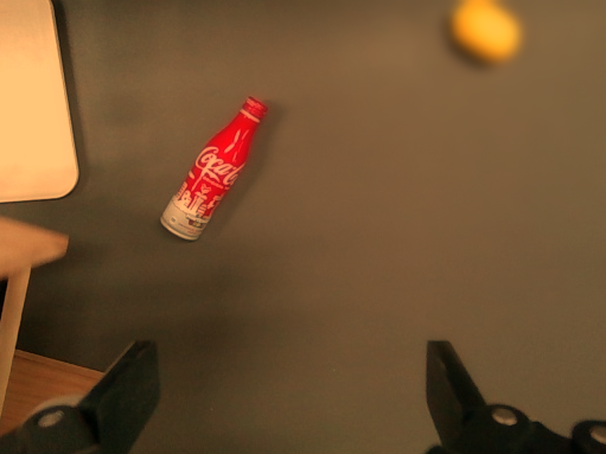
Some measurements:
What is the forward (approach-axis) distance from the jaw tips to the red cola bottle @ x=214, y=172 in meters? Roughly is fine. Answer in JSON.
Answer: {"estimate_m": 0.38}
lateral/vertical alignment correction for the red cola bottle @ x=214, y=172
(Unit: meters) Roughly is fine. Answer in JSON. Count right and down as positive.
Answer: {"right_m": -0.11, "down_m": -0.03}
